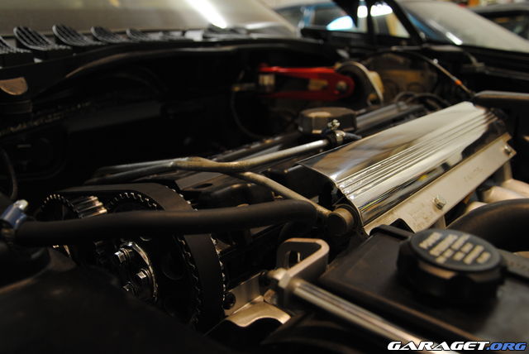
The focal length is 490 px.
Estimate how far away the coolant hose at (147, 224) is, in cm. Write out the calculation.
Endpoints: (14, 234), (316, 211)
Real span ≈ 21.9 cm
Span in pixels = √((316 − 14)² + (234 − 211)²) = 303 px
Depth = focal length × real span / span in pixels = 490 × 21.9 / 303 = 35.4 cm
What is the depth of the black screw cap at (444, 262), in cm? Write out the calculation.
Endpoints: (398, 254), (503, 277)
Real span ≈ 7.0 cm
Span in pixels = √((503 − 398)² + (277 − 254)²) = 107 px
Depth = focal length × real span / span in pixels = 490 × 7.0 / 107 = 32.1 cm
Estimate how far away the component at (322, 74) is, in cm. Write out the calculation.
Endpoints: (261, 74), (347, 75)
Real span ≈ 16.4 cm
Span in pixels = √((347 − 261)² + (75 − 74)²) = 86 px
Depth = focal length × real span / span in pixels = 490 × 16.4 / 86 = 93.4 cm
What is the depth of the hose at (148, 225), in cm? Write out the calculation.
Endpoints: (15, 234), (316, 210)
Real span ≈ 22.0 cm
Span in pixels = √((316 − 15)² + (234 − 210)²) = 302 px
Depth = focal length × real span / span in pixels = 490 × 22.0 / 302 = 35.7 cm
